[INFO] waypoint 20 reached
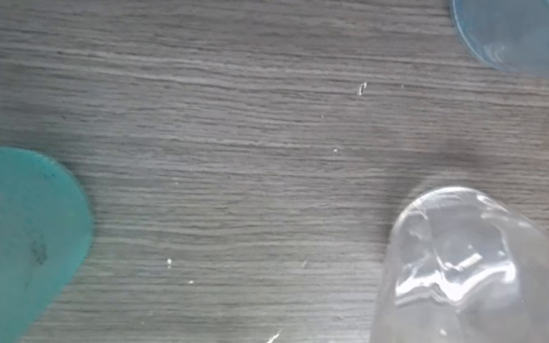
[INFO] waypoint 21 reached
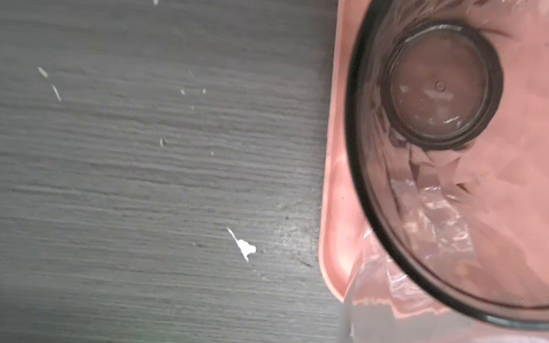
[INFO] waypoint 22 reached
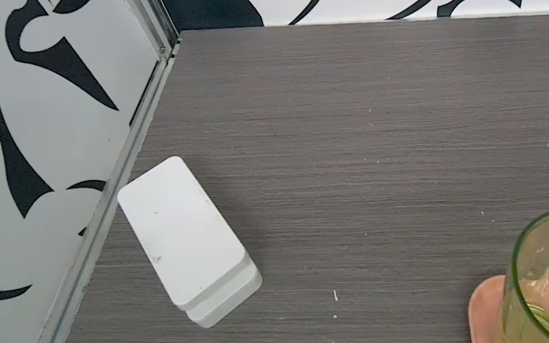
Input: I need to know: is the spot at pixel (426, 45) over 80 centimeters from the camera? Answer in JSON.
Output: {"result": false}
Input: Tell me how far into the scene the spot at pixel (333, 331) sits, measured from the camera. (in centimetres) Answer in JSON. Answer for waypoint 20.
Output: {"result_cm": 19.9}
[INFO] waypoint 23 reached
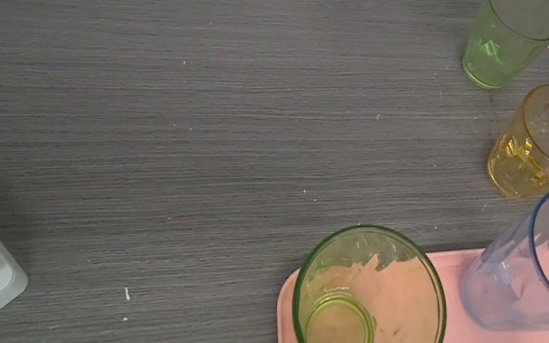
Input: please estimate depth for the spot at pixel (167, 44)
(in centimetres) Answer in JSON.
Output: {"result_cm": 46.2}
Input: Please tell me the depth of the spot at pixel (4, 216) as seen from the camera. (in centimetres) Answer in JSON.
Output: {"result_cm": 38.7}
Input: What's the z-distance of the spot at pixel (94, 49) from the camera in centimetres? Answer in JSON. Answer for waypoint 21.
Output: {"result_cm": 23.6}
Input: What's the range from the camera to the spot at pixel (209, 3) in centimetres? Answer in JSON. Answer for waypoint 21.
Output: {"result_cm": 21.9}
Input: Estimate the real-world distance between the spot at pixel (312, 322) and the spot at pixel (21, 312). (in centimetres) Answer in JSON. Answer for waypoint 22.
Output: {"result_cm": 29.9}
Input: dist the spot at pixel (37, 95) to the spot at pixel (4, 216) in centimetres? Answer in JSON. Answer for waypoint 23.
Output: {"result_cm": 10.9}
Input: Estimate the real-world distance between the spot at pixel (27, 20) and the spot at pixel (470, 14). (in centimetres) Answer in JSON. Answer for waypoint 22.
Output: {"result_cm": 54.4}
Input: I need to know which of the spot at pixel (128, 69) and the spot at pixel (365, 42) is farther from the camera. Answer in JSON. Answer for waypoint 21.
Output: {"result": "spot at pixel (128, 69)"}
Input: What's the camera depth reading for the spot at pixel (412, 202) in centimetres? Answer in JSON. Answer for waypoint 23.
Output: {"result_cm": 39.2}
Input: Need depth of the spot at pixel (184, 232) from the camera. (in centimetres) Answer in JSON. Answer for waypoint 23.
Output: {"result_cm": 38.1}
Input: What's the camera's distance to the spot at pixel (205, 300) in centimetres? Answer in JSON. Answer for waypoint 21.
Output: {"result_cm": 25.7}
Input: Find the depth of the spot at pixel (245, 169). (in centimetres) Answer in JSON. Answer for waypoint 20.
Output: {"result_cm": 19.2}
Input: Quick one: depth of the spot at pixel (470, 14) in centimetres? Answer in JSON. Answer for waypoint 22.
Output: {"result_cm": 57.4}
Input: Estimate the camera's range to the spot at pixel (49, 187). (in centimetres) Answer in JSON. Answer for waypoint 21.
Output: {"result_cm": 25.8}
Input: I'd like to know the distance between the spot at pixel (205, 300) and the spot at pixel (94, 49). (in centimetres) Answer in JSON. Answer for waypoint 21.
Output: {"result_cm": 13.9}
